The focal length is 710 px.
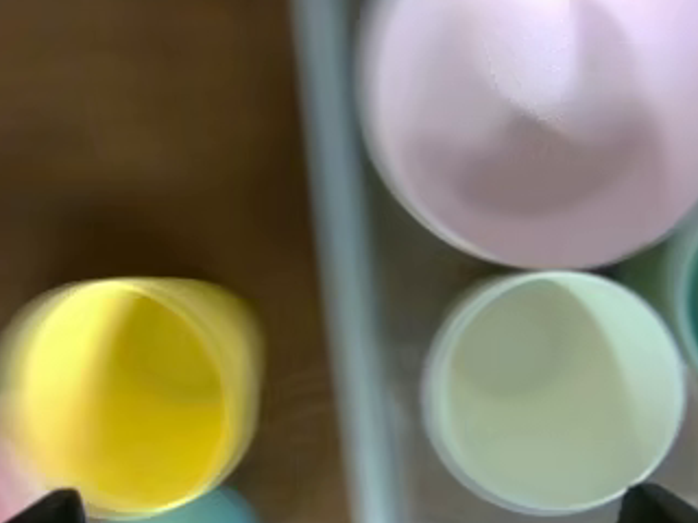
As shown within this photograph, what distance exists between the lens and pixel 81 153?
30.3 cm

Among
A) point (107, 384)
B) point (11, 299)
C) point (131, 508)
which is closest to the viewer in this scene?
point (131, 508)

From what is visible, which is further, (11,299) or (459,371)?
(11,299)

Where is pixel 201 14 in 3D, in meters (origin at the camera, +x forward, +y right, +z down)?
(0.295, -0.061, -0.102)

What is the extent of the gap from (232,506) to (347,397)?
0.228 ft

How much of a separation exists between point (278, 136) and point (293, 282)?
6.2 cm

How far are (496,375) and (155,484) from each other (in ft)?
0.475

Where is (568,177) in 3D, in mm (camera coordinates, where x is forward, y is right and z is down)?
(261, 81, -31)

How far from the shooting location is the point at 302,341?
0.307m

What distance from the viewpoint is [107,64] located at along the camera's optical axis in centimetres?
29.9

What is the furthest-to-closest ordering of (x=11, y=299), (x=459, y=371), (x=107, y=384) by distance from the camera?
(x=11, y=299) > (x=459, y=371) > (x=107, y=384)

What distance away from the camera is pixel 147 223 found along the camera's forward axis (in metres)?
0.305

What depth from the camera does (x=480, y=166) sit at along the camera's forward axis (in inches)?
10.40

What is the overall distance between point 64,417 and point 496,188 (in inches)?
6.70

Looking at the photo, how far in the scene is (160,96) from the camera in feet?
0.982

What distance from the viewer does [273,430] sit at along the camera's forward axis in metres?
0.311

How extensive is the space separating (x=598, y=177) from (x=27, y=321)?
0.805 feet

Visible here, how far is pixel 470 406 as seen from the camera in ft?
0.898

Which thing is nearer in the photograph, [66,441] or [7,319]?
[66,441]

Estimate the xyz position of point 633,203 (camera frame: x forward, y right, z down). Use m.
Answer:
(0.244, 0.099, -0.020)

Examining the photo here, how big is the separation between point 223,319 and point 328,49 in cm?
11.9

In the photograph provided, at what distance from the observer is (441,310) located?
30.1 centimetres

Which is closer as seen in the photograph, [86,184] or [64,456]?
[64,456]
